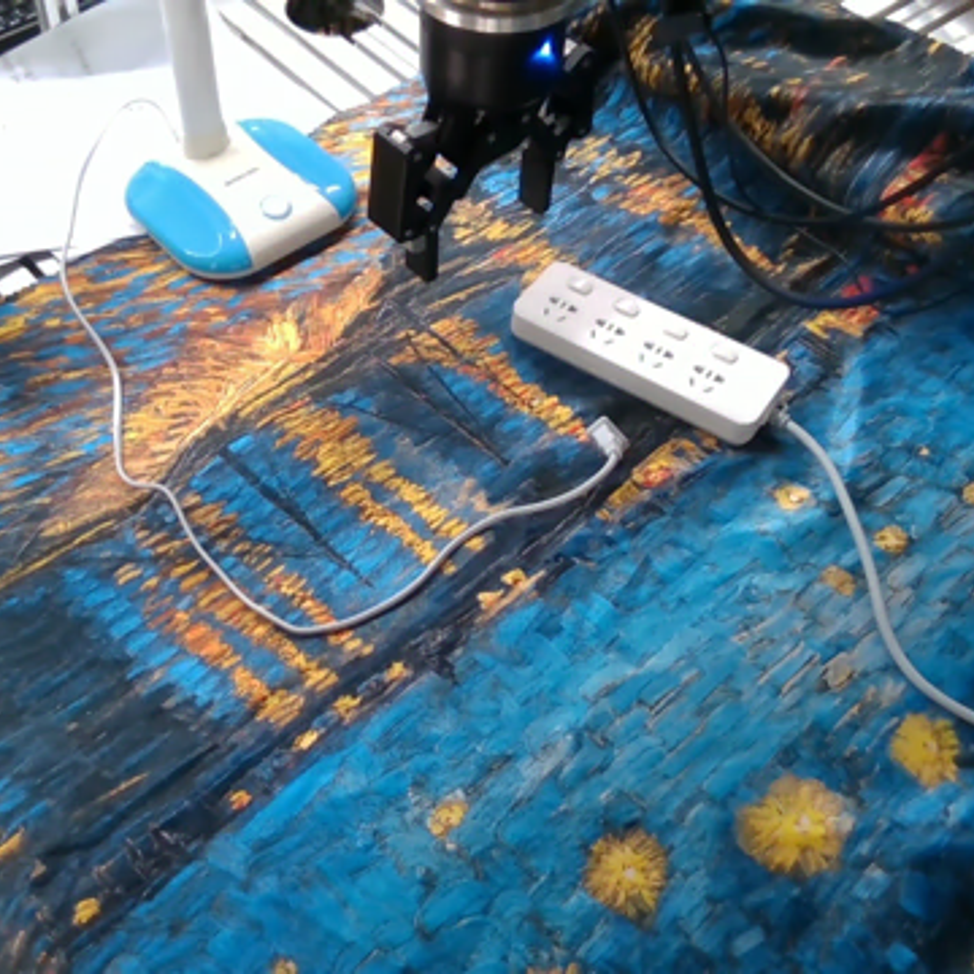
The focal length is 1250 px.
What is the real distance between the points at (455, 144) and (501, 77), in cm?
5.1
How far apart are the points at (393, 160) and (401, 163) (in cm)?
0.7
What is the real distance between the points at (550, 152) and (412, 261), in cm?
10.2
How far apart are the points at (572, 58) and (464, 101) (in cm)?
9.2
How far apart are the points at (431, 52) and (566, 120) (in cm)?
12.9
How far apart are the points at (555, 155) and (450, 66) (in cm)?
12.2
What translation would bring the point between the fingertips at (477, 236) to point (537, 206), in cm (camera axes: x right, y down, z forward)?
3.6, -2.1, 1.3
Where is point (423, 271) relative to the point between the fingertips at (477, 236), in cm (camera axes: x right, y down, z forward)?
-3.2, 2.5, -2.6
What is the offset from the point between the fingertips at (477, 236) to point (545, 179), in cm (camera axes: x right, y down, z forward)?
4.0, -3.2, -0.6
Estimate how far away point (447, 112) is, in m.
0.642
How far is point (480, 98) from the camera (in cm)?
62.8
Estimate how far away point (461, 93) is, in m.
0.629
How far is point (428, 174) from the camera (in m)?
0.678
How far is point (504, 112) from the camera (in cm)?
66.9
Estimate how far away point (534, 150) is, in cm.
73.3
